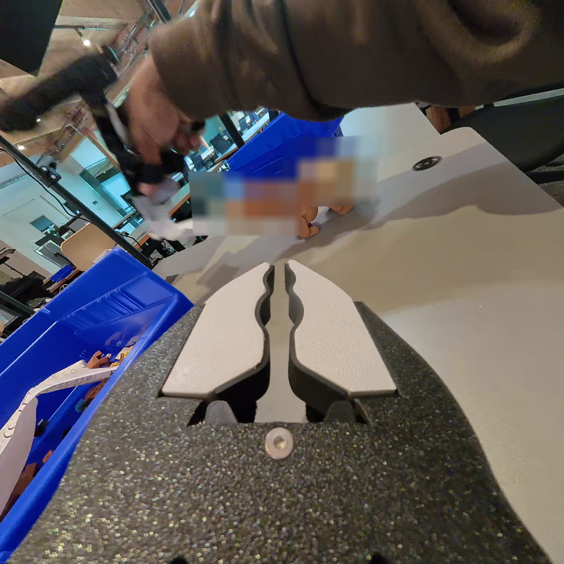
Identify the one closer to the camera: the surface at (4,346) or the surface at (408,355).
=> The surface at (408,355)
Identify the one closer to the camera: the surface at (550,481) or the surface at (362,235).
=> The surface at (550,481)
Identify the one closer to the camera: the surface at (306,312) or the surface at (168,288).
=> The surface at (306,312)
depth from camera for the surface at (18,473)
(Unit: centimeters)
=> 18.6 cm
